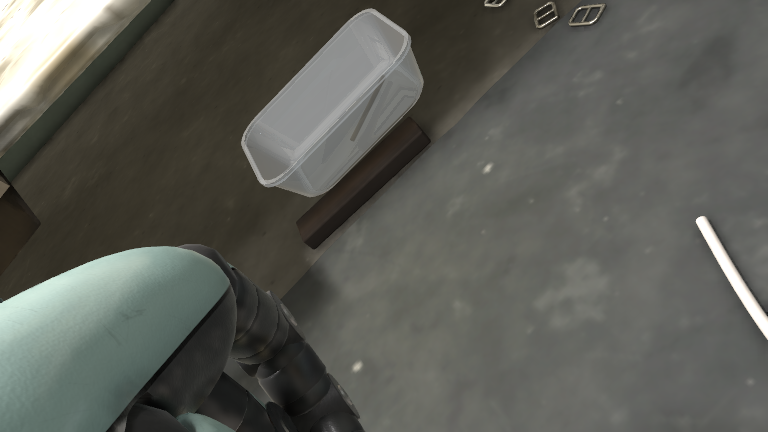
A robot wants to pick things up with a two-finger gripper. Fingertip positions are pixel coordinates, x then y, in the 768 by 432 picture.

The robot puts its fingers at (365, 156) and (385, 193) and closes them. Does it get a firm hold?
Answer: Yes

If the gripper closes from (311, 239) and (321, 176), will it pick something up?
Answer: No

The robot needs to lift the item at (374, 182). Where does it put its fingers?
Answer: [[384, 133], [402, 185]]

